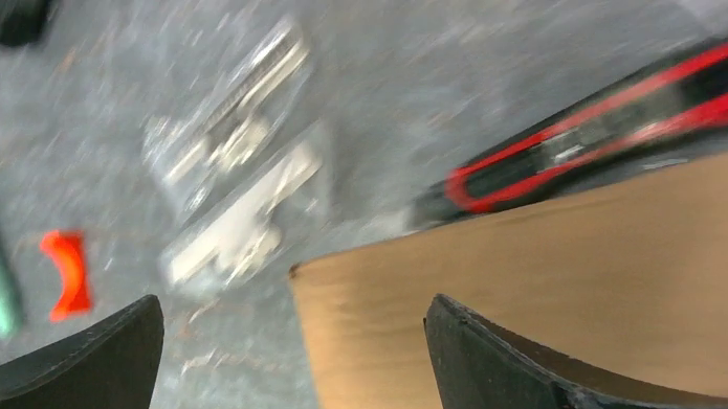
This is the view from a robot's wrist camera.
1. Should the camera pan right to bring the box @ (602, 269) to the centre of the shot?
[A] yes
[B] no
[A] yes
2. Were the red-and-black utility knife @ (679, 99) moved across to the gripper's other side, would it appear left of the gripper in the image?
[A] no
[B] yes
[B] yes
3. Relative to the box @ (602, 269), is steering to the right a move away from or toward it?
[A] away from
[B] toward
[B] toward
